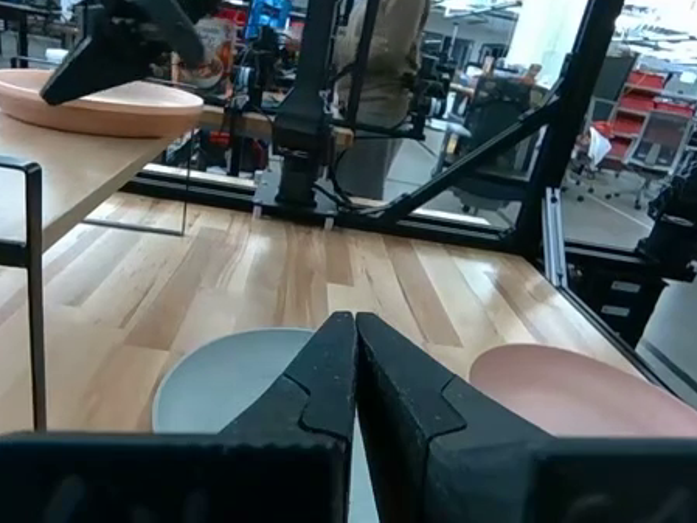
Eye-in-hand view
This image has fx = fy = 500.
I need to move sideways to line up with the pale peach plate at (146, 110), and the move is 15.3 centimetres left.
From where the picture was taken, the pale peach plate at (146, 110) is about 42.5 centimetres away.
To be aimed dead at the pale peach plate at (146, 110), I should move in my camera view up.
